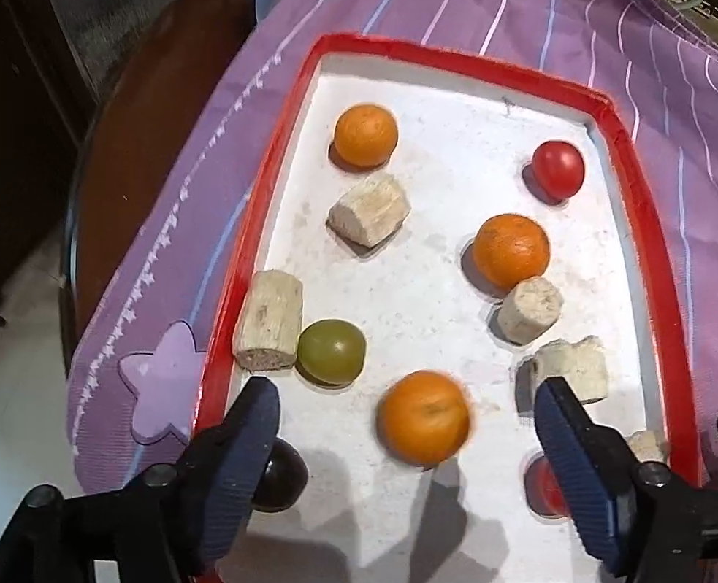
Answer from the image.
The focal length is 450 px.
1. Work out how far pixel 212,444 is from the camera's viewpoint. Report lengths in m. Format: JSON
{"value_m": 0.087}
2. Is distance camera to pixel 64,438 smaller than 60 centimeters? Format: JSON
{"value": false}
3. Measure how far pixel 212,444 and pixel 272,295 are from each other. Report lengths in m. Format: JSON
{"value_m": 0.088}
